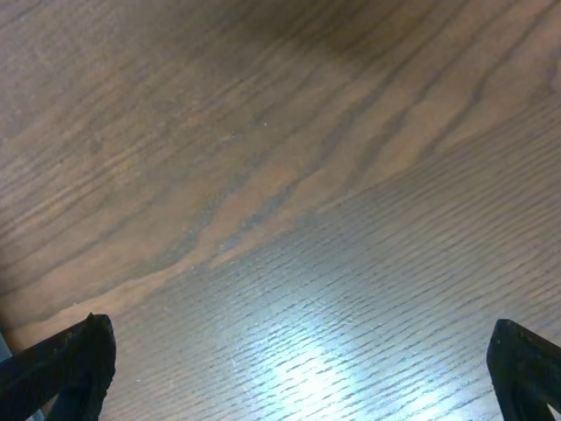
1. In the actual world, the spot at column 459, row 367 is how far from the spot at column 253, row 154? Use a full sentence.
The spot at column 253, row 154 lies at a distance from the spot at column 459, row 367 of about 17.9 cm.
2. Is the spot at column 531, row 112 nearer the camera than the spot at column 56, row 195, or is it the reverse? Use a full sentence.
Between the spot at column 531, row 112 and the spot at column 56, row 195, the lens is nearest to the spot at column 531, row 112.
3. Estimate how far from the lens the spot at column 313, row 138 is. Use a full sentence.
In this image, the depth of the spot at column 313, row 138 is roughly 22.0 cm.
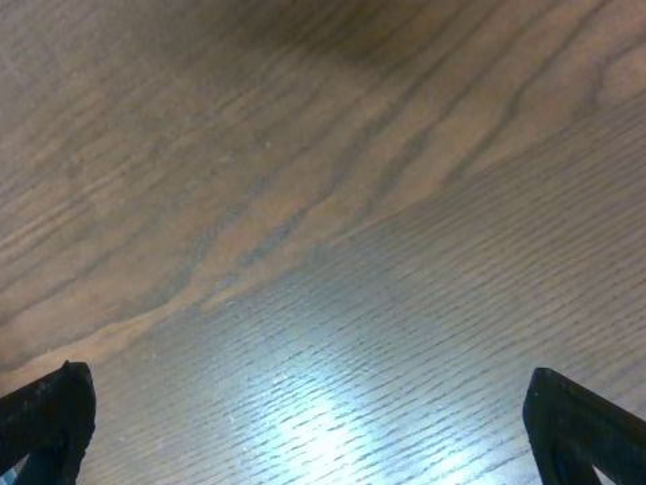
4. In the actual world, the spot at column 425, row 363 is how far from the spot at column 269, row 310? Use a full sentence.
The spot at column 269, row 310 lies at a distance from the spot at column 425, row 363 of about 8.6 cm.
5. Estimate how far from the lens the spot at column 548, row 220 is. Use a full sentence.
In this image, the depth of the spot at column 548, row 220 is roughly 21.6 cm.
